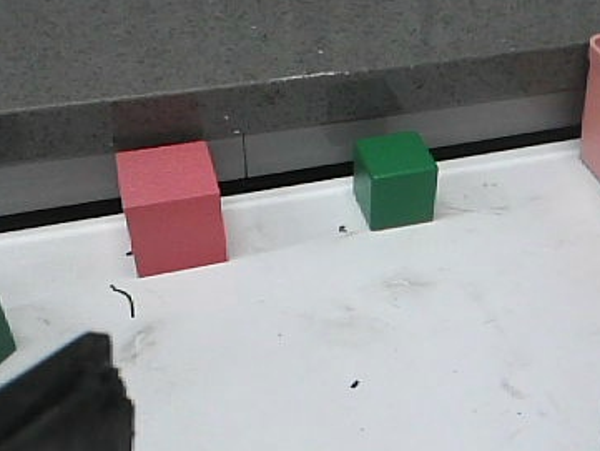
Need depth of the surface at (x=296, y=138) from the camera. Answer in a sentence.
The surface at (x=296, y=138) has a depth from the camera of 23.6 inches.
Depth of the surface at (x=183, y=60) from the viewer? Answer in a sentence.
The camera sees the surface at (x=183, y=60) at a depth of 22.9 inches.
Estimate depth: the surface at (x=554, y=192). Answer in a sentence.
The surface at (x=554, y=192) has a depth from the camera of 24.0 inches.
